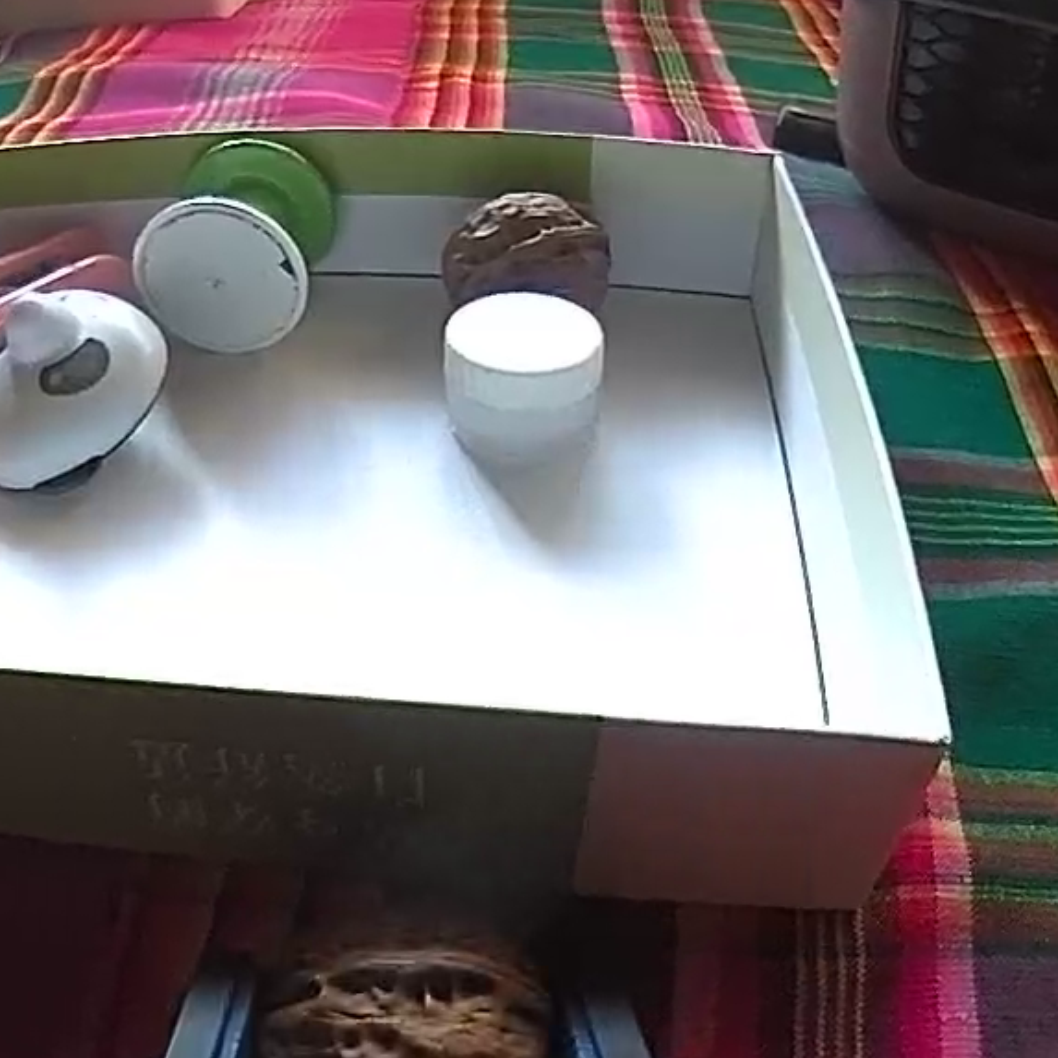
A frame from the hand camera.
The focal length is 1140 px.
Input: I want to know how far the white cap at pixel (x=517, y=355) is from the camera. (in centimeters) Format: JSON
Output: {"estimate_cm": 17.7}
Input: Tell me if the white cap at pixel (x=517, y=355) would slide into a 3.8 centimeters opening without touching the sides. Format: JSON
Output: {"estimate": true}
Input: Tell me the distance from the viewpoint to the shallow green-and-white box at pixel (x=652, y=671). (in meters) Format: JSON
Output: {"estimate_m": 0.159}
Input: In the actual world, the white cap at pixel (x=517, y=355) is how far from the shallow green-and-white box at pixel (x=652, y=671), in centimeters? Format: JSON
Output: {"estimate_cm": 5.7}
